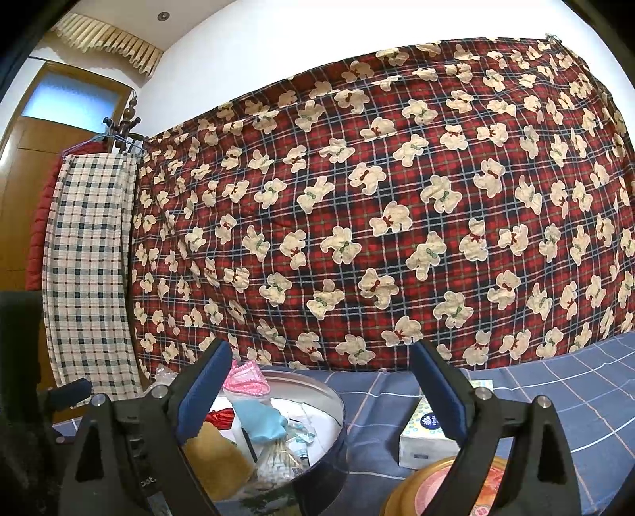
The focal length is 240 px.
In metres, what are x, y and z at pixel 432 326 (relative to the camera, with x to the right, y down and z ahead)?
(0.206, 0.096, 0.408)

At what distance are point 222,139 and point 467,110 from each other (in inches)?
24.62

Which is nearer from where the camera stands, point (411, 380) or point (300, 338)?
point (411, 380)

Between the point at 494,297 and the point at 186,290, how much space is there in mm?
795

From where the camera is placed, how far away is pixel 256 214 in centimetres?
51.7

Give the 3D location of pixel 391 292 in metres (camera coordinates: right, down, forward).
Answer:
(0.128, 0.035, 0.428)

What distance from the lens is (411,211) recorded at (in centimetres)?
40.5

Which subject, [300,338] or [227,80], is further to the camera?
[227,80]

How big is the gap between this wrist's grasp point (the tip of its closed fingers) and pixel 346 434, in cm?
14.1

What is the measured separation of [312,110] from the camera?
0.469 meters

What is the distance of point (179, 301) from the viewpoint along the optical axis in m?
0.671

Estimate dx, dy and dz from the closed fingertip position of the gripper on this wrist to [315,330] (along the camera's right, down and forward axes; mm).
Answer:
(-11, 78, 354)

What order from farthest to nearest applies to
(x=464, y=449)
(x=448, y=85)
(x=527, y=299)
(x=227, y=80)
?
(x=227, y=80) → (x=448, y=85) → (x=527, y=299) → (x=464, y=449)

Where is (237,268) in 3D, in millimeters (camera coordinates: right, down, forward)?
(-189, -12, 539)

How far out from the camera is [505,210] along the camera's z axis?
0.347 meters

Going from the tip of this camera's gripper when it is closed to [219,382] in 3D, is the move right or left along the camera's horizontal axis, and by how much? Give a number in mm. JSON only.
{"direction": "left", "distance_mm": 45}

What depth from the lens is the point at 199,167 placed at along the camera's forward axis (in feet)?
2.014

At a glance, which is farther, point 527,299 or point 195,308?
point 195,308

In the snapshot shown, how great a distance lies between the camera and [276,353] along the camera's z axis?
0.548 meters

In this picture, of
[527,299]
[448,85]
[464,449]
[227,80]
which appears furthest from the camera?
[227,80]

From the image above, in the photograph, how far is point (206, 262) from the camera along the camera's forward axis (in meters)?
0.571

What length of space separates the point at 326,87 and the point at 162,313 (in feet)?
2.748

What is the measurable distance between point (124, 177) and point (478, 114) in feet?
3.789

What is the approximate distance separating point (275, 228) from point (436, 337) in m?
0.389

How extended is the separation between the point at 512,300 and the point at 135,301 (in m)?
1.102

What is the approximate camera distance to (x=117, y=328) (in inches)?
25.24

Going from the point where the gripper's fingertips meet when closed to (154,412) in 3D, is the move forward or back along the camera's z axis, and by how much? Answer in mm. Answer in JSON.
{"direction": "back", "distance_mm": 73}
